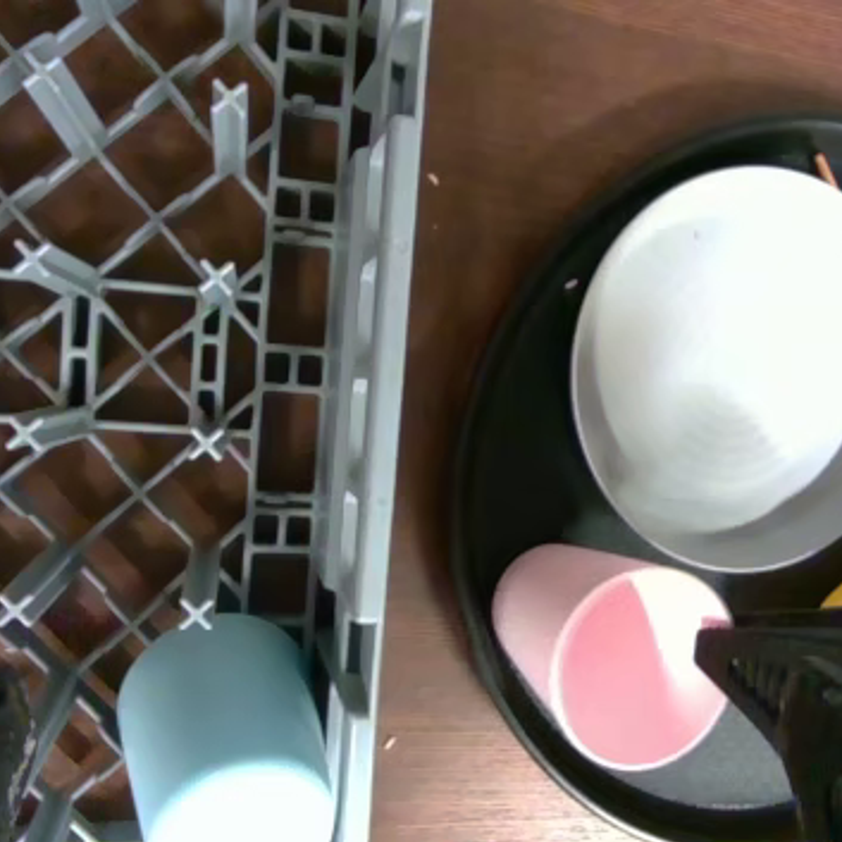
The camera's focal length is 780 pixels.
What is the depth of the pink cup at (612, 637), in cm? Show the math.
Physical size ≈ 7.1 cm
Opposite edges: (584, 751), (631, 562)
Size in pixels = √((631 − 584)² + (751 − 562)²) = 195 px
Distance = focal length × physical size / size in pixels = 780 × 7.1 / 195 = 28.4 cm
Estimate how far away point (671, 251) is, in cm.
35.1
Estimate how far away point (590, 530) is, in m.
0.364
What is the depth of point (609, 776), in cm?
37.5
